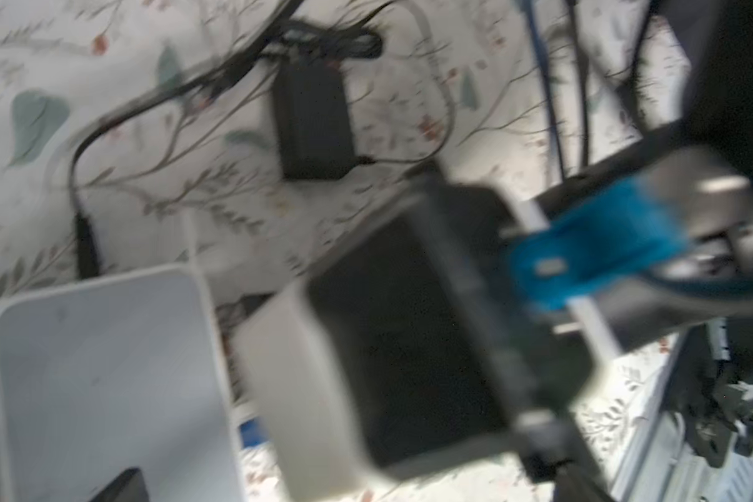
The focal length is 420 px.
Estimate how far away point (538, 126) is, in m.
0.323
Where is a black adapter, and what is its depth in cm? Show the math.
Location: (317, 150)
Endpoints: (304, 59), (322, 180)
Apparent size = √((322 - 304)² + (180 - 59)²) = 122 px
True size ≈ 5.7 cm
Depth = focal length × true size / apparent size = 420 × 5.7 / 122 = 19.6 cm
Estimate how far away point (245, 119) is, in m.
0.217
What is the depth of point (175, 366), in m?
0.151
